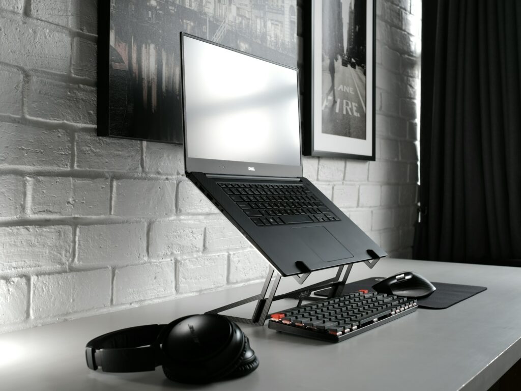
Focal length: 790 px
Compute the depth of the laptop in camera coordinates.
The range from the camera to the laptop is 1.37 metres.
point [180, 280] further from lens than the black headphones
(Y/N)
Y
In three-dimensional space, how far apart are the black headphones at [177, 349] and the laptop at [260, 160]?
The real-world distance between the black headphones at [177, 349] and the laptop at [260, 160] is approximately 0.50 metres.
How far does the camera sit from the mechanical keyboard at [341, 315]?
The camera is separated from the mechanical keyboard at [341, 315] by 1.14 metres.
